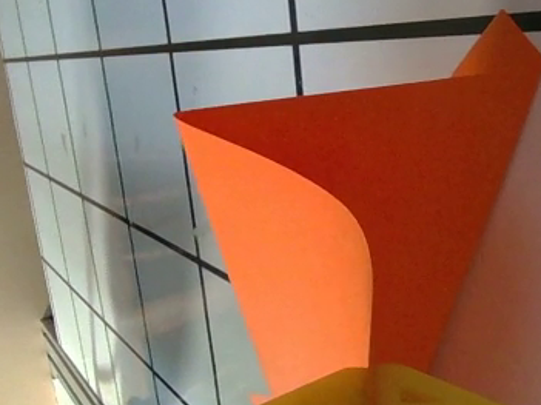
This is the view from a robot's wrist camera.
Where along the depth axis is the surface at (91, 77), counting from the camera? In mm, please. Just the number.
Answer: 381
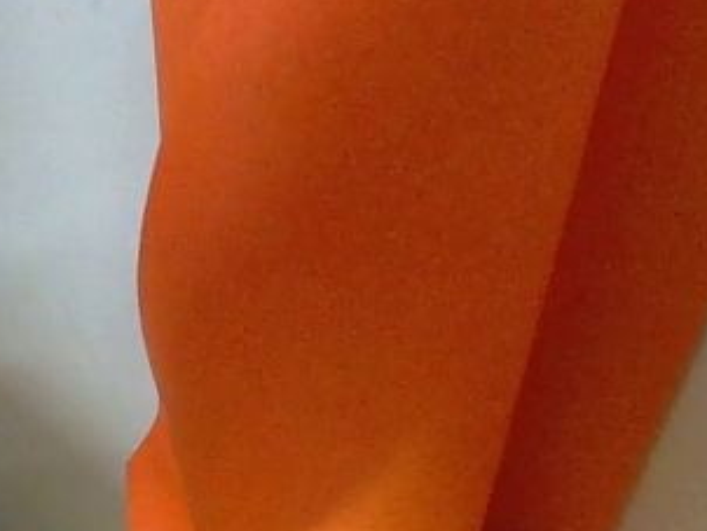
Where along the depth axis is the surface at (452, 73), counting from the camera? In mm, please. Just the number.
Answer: 69
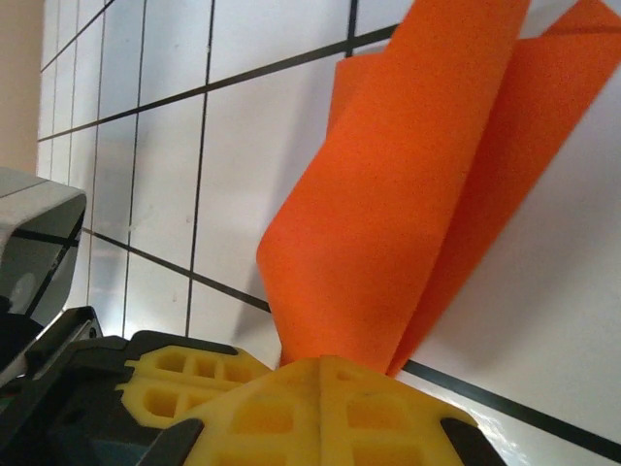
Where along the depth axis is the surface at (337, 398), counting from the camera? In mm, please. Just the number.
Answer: 70
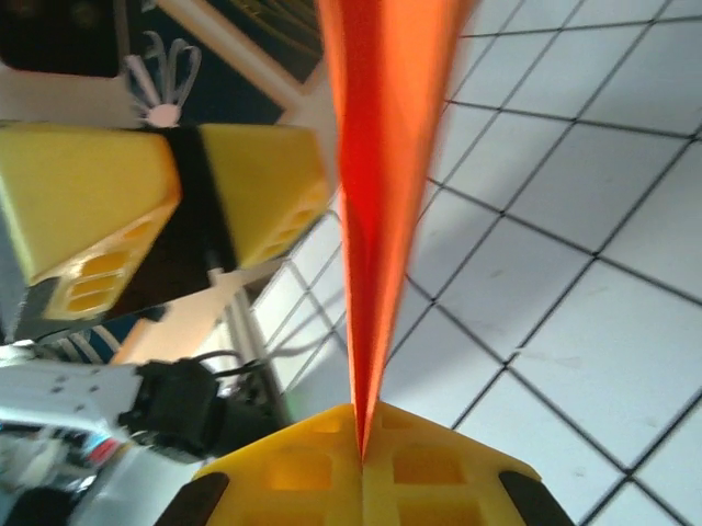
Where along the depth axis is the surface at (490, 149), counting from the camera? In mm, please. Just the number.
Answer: 436
